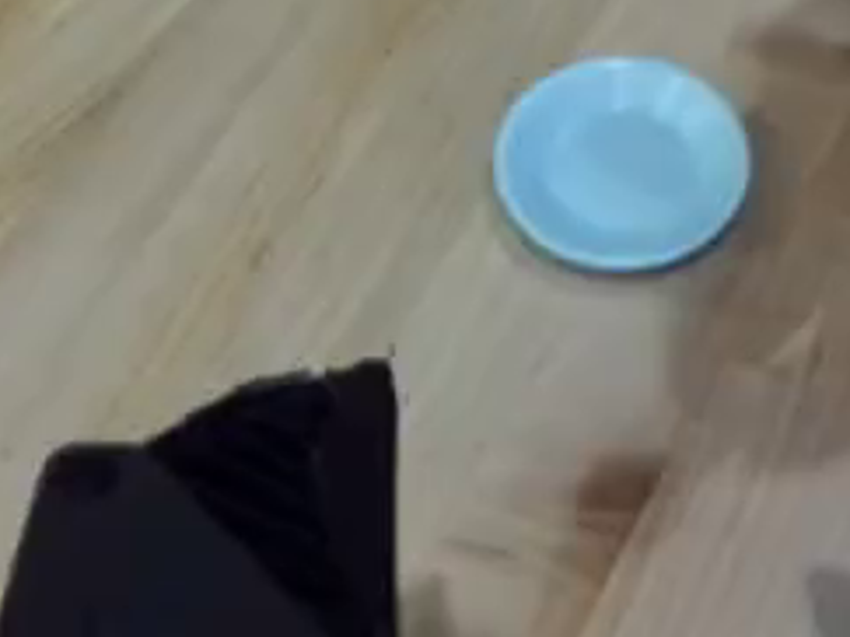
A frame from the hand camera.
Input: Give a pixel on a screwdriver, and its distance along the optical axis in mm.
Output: I don't see any screwdriver in this image.
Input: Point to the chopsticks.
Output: I can't spot any chopsticks.
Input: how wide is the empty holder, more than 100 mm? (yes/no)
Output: I can't answer that: there isn't an empty holder in the photo.
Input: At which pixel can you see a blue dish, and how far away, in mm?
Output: [624, 159], 410 mm
